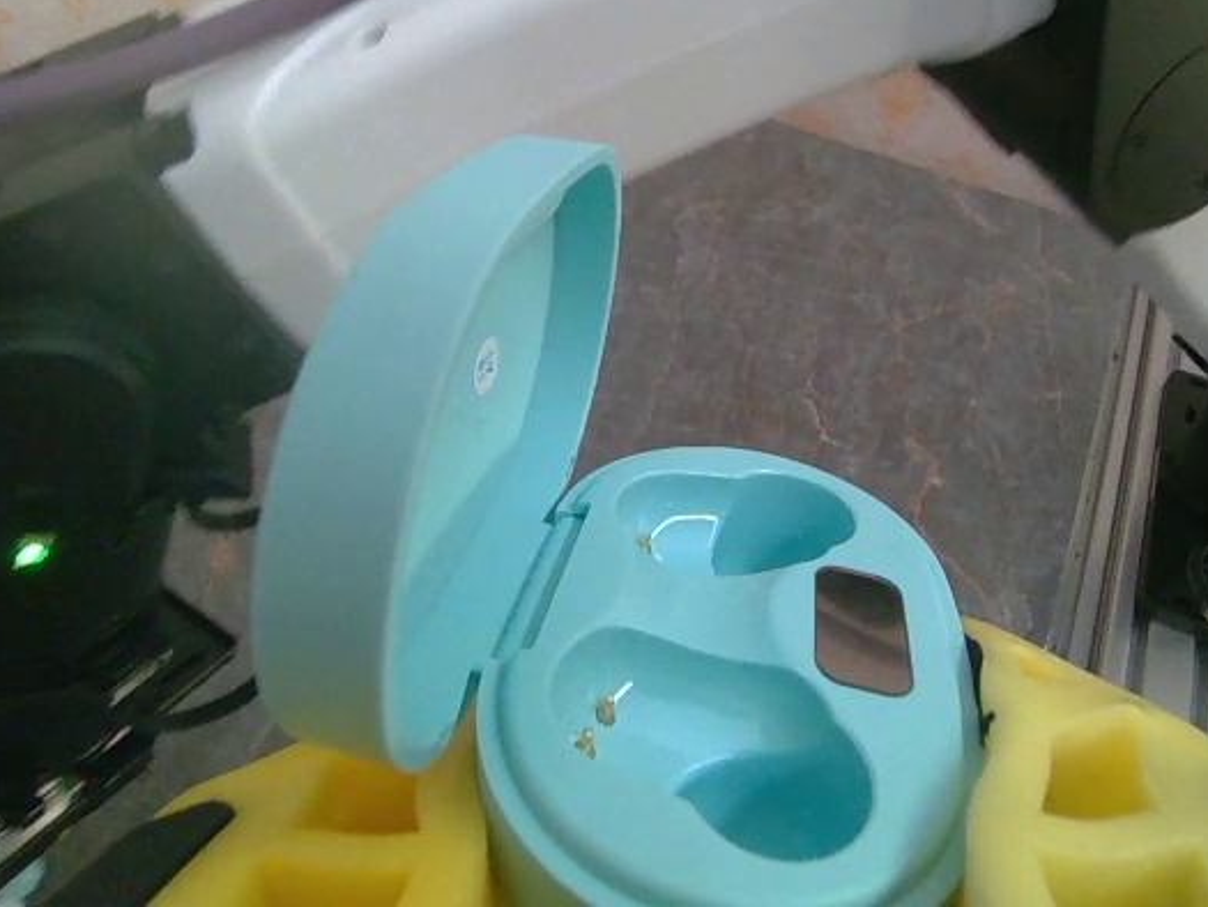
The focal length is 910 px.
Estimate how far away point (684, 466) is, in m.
0.099
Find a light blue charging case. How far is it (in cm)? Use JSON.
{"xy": [675, 756], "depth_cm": 7.0}
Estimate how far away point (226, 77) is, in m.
0.163
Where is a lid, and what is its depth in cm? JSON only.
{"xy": [445, 341], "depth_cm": 5.1}
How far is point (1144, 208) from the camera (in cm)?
22.8
